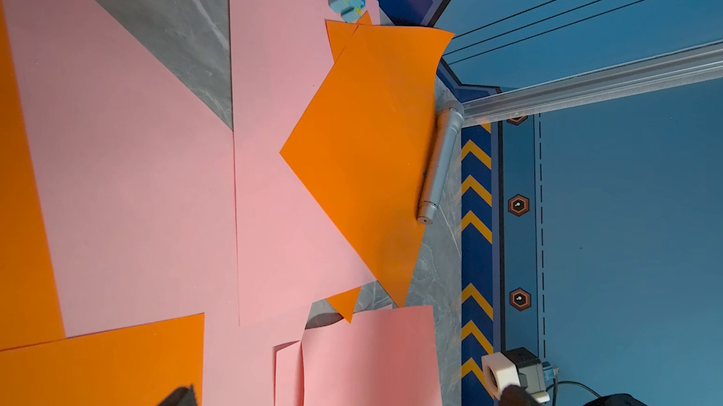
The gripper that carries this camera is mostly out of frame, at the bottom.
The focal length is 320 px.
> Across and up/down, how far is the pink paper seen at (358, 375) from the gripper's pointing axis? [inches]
Right: 0.4 inches, then down: 8.8 inches
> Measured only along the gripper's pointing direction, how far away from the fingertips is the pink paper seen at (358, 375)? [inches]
About 7.5 inches
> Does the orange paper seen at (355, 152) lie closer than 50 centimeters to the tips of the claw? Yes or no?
Yes
